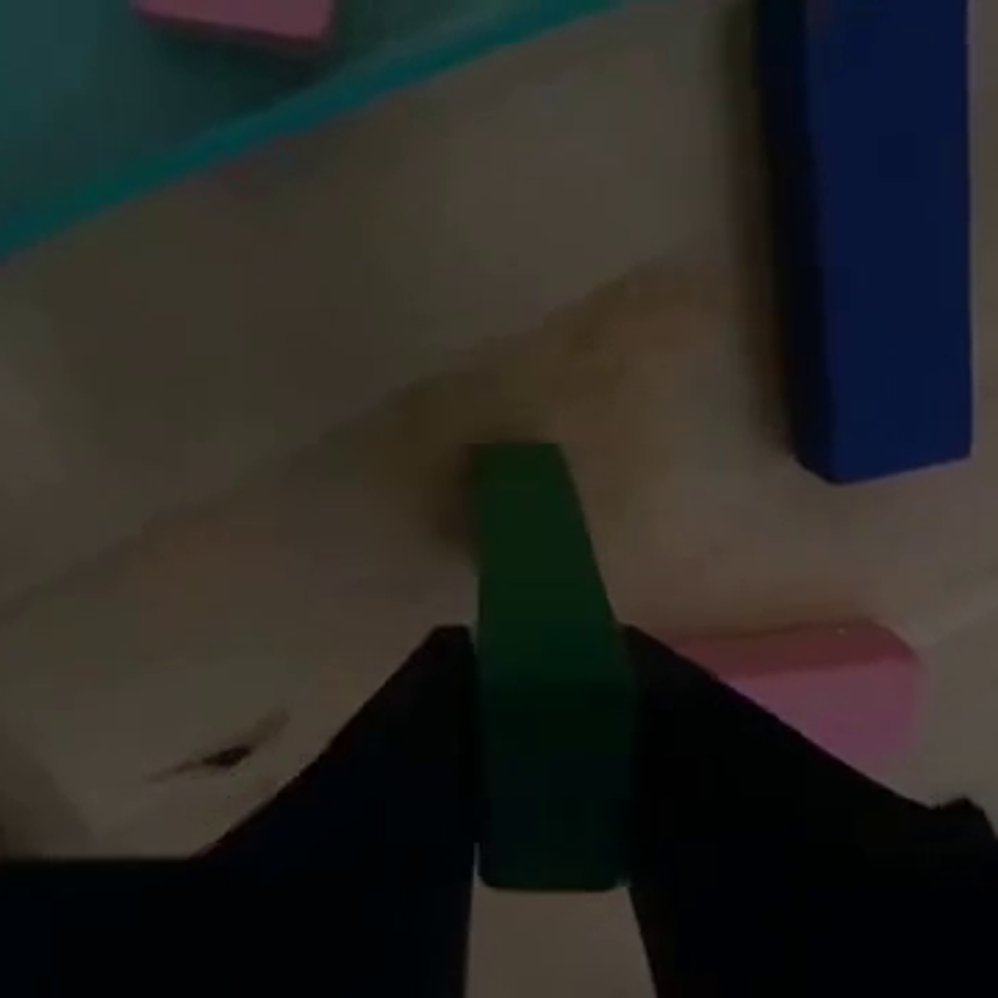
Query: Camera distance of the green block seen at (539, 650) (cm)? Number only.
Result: 8.7
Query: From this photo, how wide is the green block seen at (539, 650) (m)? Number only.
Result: 0.015
